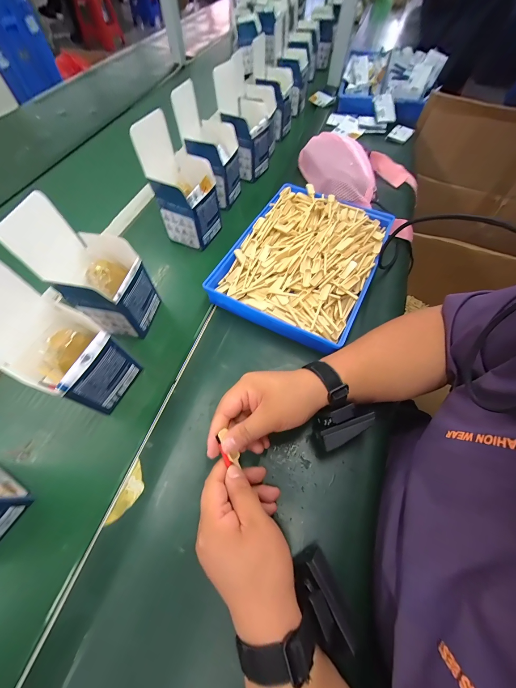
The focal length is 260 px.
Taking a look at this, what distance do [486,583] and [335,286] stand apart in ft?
1.128

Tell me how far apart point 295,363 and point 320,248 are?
199mm

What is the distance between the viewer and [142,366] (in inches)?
15.39

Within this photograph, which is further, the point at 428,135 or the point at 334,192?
the point at 428,135

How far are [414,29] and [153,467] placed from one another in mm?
1983

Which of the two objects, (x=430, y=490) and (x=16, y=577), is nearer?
(x=430, y=490)

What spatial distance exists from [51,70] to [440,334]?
106.22 inches

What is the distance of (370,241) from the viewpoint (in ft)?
1.533

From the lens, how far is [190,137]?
47.2cm

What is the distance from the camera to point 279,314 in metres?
0.392

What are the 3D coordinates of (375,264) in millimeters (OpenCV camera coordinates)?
(194, -132, 423)

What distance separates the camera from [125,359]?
34.2cm

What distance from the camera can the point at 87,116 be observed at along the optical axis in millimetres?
782

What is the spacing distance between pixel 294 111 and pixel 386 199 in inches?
18.13

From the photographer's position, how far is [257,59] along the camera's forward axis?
2.039ft

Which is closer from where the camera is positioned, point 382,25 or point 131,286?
point 131,286

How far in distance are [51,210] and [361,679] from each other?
0.573m

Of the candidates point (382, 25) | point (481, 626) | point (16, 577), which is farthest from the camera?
point (382, 25)

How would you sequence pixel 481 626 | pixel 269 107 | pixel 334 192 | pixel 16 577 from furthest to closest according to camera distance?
pixel 269 107 > pixel 334 192 > pixel 16 577 > pixel 481 626

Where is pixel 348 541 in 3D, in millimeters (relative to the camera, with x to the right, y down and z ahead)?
(103, 223, 289)

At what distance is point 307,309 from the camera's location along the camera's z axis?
0.392m

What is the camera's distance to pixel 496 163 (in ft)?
2.379

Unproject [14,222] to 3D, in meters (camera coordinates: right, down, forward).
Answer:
(-0.264, -0.132, 0.277)
